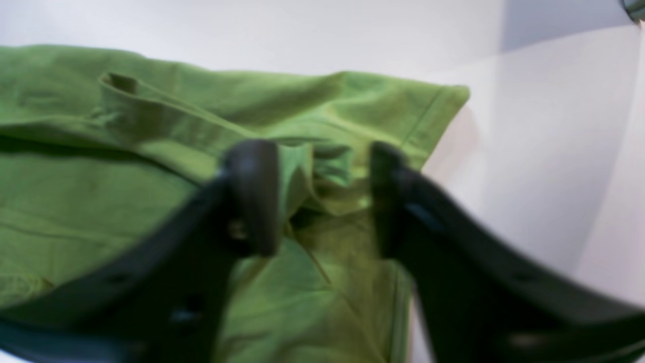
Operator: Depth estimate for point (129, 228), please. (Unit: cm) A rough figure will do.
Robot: About 15 centimeters.
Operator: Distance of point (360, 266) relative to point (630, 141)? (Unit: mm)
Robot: Close to 237 millimeters.
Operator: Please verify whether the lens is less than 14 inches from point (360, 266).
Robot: Yes.
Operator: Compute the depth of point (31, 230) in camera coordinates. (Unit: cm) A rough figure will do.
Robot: 15 centimeters.
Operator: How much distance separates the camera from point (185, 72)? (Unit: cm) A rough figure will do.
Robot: Roughly 15 centimeters from the viewpoint.
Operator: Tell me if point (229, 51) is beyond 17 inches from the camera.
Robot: No.
